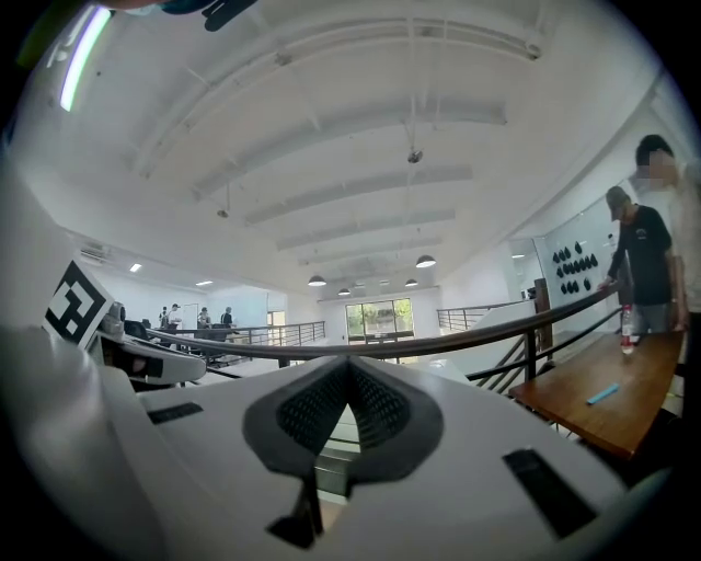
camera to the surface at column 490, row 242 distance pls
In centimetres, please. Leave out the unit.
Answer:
280.9
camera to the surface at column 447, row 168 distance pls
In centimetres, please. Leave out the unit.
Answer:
263.6
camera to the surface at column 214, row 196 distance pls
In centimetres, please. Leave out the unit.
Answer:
254.4
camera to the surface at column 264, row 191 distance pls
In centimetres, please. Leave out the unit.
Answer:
289.1
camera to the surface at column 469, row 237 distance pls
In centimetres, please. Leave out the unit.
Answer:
362.8
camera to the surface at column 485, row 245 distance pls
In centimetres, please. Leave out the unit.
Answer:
300.4
